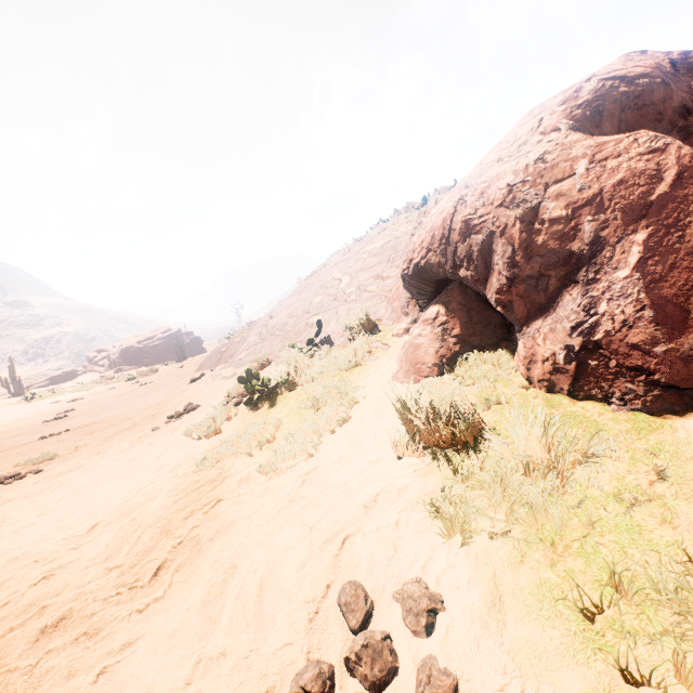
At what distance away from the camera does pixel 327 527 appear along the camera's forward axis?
2.10m

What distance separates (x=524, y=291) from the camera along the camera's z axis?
258 cm

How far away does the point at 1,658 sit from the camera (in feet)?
6.24

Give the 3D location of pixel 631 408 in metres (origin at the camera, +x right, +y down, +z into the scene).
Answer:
(1.65, 0.36, 2.01)

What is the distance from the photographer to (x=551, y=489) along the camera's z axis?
172 cm

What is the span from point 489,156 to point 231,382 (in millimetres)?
6204

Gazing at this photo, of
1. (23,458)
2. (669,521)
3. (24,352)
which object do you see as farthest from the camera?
(24,352)

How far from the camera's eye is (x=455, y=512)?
5.70 ft

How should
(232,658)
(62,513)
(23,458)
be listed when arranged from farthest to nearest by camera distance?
(23,458)
(62,513)
(232,658)

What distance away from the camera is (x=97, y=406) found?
12.5 m

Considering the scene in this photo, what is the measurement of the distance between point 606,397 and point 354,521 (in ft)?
5.64

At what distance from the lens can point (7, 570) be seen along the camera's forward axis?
2.80m

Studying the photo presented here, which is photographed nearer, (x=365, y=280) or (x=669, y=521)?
(x=669, y=521)

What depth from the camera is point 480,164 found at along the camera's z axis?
3.45 metres

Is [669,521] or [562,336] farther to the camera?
[562,336]

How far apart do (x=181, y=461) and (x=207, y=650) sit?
2.77 m

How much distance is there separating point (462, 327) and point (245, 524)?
8.58 feet

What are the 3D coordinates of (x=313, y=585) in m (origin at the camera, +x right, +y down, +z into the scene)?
(-0.16, 1.18, 1.71)

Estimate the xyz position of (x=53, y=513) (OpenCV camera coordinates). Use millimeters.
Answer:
(-3137, 1792, 3711)

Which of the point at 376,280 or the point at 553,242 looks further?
the point at 376,280

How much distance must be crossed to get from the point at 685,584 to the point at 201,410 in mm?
6220

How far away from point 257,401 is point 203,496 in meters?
2.04

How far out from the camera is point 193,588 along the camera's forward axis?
6.58 feet
